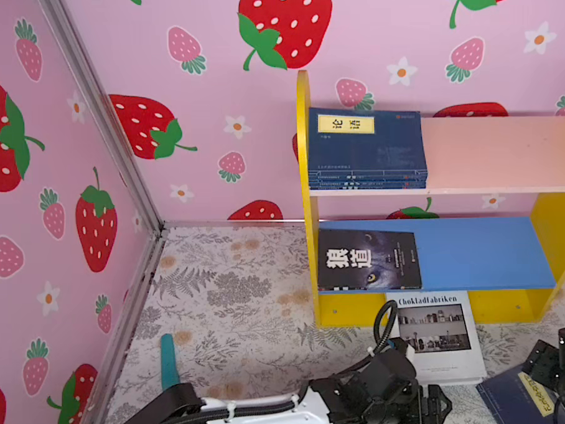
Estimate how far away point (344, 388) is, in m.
0.67
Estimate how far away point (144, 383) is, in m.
0.95
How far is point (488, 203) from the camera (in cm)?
124.1
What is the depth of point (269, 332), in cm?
103.1
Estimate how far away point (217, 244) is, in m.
1.20
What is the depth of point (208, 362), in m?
0.98
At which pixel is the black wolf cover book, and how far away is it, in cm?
(350, 259), 95.3 cm
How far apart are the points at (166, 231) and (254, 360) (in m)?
0.51
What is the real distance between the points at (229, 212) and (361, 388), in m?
0.77
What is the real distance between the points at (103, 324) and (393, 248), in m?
0.68
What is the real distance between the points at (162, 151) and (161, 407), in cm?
80.8
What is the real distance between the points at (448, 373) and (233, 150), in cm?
72.2
